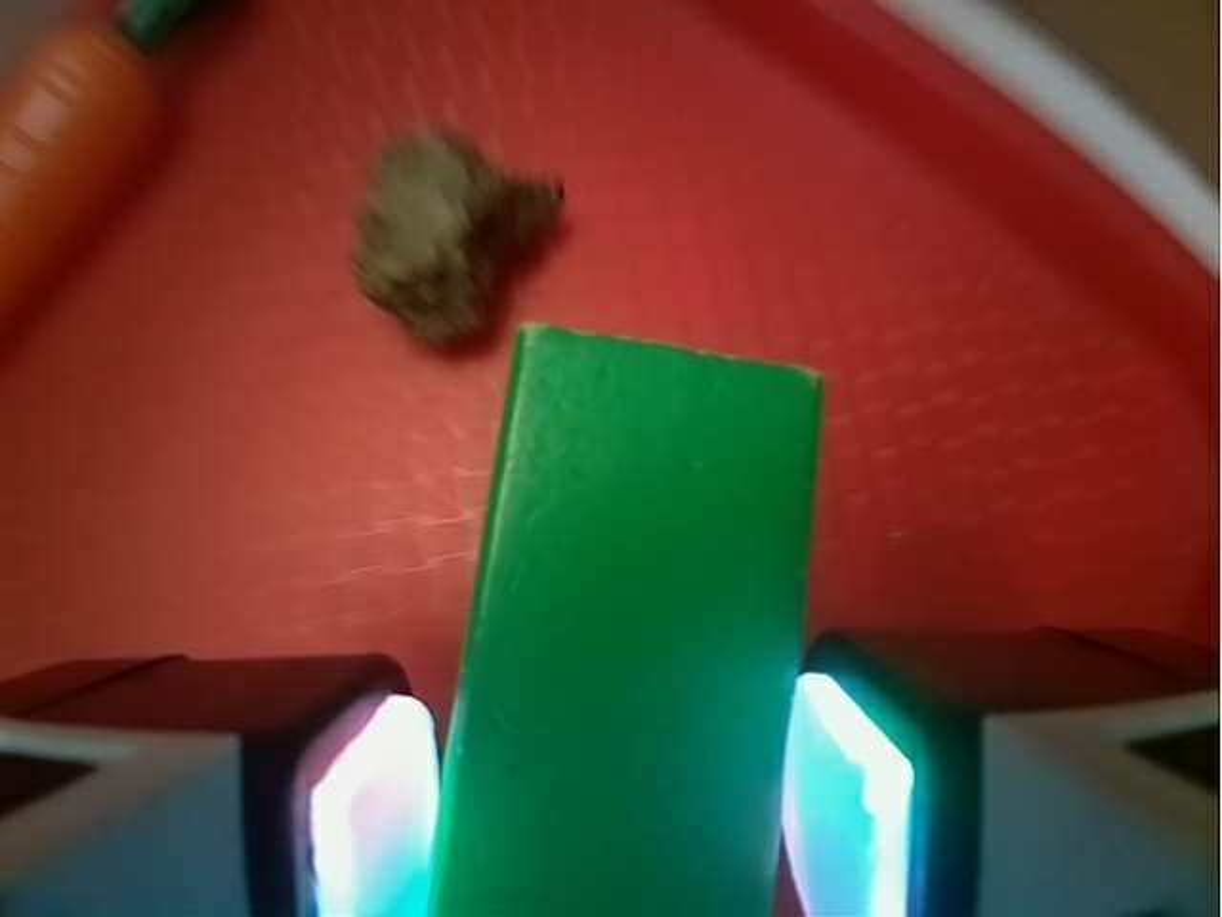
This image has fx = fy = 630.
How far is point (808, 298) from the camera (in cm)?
13.8
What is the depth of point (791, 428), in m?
0.076
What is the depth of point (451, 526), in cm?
13.1
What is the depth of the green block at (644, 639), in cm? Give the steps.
Real size ≈ 3.9 cm
Edges: (469, 618), (801, 658)
Size in pixels = √((801 − 469)² + (658 − 618)²) = 334 px
Depth = focal length × real size / size in pixels = 630 × 3.9 / 334 = 7.4 cm
